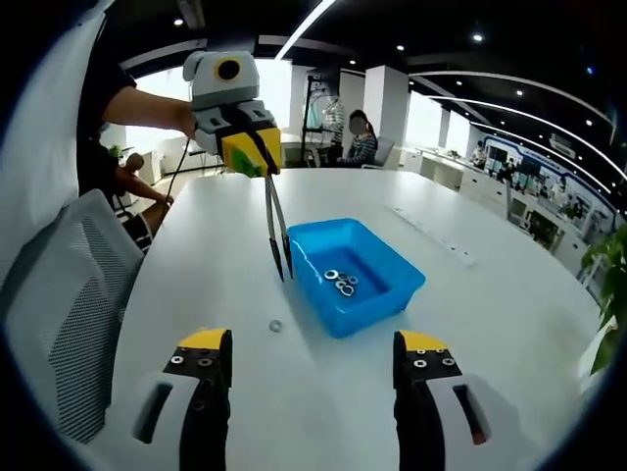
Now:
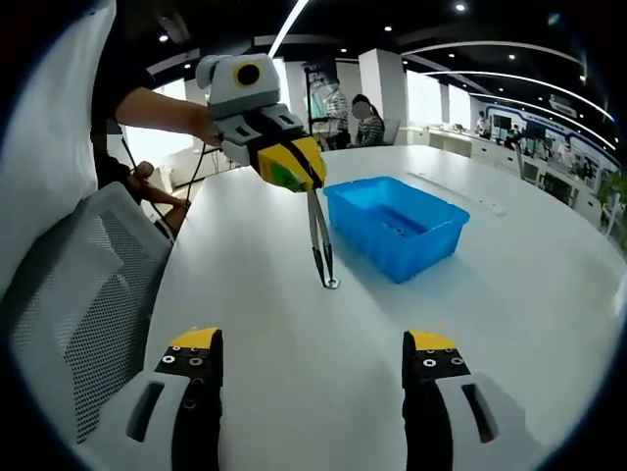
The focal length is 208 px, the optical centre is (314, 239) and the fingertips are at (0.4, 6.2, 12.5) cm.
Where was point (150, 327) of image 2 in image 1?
[119, 336]
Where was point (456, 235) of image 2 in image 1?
[405, 299]
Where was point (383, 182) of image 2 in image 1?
[349, 225]
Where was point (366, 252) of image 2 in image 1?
[312, 298]
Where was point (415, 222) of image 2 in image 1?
[374, 271]
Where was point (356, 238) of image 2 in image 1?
[305, 283]
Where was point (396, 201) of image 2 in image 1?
[358, 246]
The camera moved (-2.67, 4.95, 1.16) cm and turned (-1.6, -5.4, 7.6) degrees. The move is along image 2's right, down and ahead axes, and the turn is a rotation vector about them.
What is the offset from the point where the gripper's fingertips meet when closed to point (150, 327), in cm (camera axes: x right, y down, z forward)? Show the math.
Match in image 1: (119, 336)
Lens distortion: too large to triangulate
Depth by eye ≈ 15.5 cm
Right of the camera ≈ -17.6 cm
Down from the camera ≈ 9.4 cm
Offset = (right, down, depth) − fingertips = (-17.6, 9.4, 15.5) − (0.4, 6.2, 12.5) = (-18.0, 3.2, 3.0) cm
Between the fingers? no
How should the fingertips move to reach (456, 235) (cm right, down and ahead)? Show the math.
Match in image 1: (405, 299)
Lens distortion: too large to triangulate
Depth by eye ≈ 19.2 cm
Right of the camera ≈ 15.7 cm
Down from the camera ≈ -0.4 cm
Offset = (right, down, depth) − fingertips = (15.7, -0.4, 19.2) − (0.4, 6.2, 12.5) = (15.3, -6.6, 6.7) cm
Between the fingers? no
